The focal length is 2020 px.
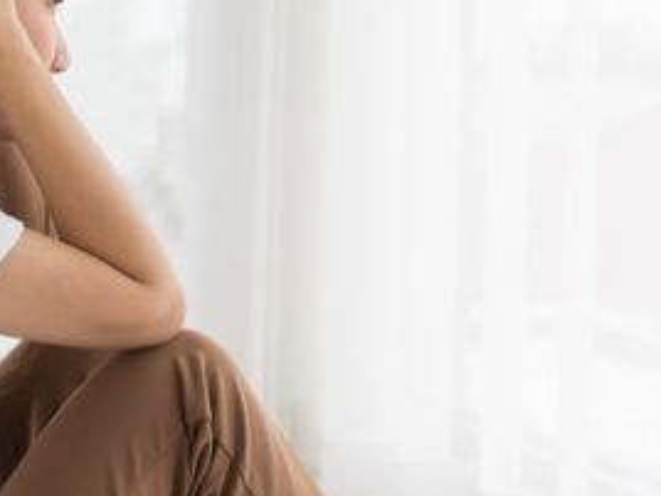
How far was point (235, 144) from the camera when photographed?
3435mm

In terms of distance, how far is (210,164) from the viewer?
346 centimetres

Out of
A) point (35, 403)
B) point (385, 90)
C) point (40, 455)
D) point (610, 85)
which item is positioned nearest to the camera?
point (40, 455)

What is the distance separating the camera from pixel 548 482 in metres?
2.69

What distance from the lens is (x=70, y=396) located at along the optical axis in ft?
5.44

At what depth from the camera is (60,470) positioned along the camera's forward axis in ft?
4.78

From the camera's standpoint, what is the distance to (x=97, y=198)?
60.0 inches

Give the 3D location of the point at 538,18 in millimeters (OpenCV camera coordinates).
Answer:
(269, -296, 2646)

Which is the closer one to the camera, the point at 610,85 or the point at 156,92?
the point at 610,85

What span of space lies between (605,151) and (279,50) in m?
1.09

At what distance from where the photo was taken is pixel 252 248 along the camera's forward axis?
3452 millimetres

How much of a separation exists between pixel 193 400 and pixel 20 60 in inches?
11.2

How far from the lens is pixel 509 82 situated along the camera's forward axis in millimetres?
2657

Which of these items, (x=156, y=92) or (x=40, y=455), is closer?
(x=40, y=455)

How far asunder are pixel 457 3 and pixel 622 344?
2.34 feet

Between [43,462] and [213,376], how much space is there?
148 millimetres

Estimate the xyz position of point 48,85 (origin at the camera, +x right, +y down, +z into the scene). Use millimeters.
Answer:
(-214, -123, 1528)

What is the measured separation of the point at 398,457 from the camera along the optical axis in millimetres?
2939

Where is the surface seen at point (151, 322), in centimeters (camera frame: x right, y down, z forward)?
(-13, 6, 151)

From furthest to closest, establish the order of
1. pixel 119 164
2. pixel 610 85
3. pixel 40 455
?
pixel 119 164 → pixel 610 85 → pixel 40 455

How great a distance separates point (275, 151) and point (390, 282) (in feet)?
1.52

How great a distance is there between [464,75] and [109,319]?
149 cm

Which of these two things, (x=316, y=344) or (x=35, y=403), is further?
(x=316, y=344)
